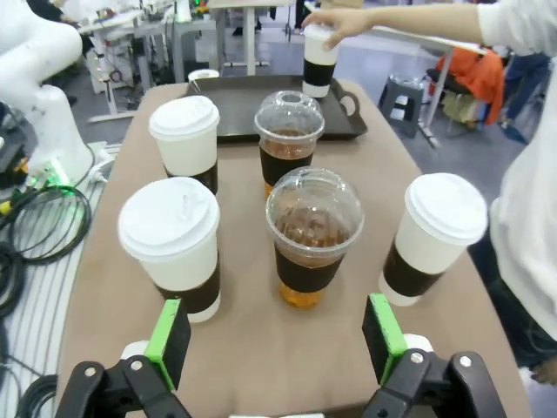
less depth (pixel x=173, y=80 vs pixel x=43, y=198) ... pixel x=43, y=198
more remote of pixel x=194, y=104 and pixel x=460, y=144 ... pixel x=460, y=144
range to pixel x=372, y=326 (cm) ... 12
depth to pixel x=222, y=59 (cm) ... 251
